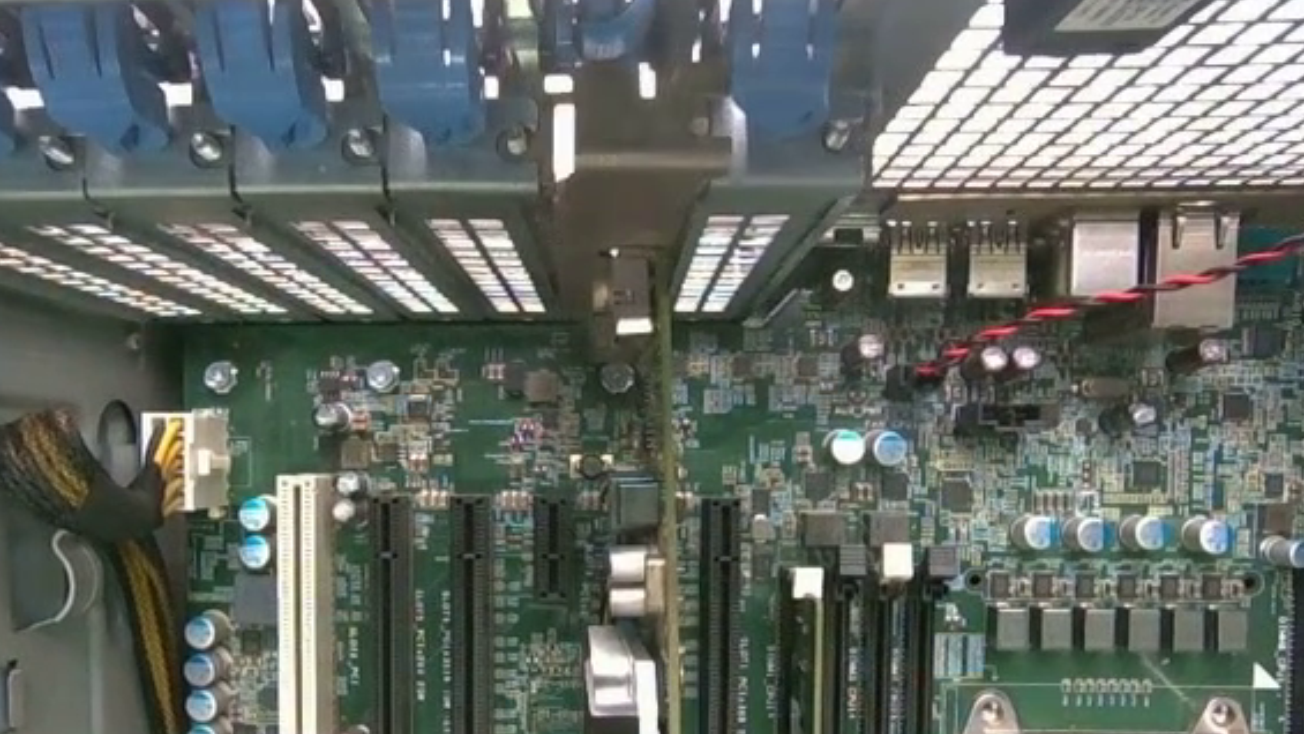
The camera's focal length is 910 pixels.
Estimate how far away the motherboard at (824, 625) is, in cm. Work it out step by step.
Actual size: about 27.4 cm
Opposite edges: (193, 604), (1291, 641)
Apparent size = sqrt((1291 - 193)^2 + (641 - 604)^2) = 1099 px
Depth = focal length * actual size / apparent size = 910 * 27.4 / 1099 = 22.7 cm
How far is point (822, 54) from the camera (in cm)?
10.1
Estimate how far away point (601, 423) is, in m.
0.227
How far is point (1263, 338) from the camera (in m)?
0.217
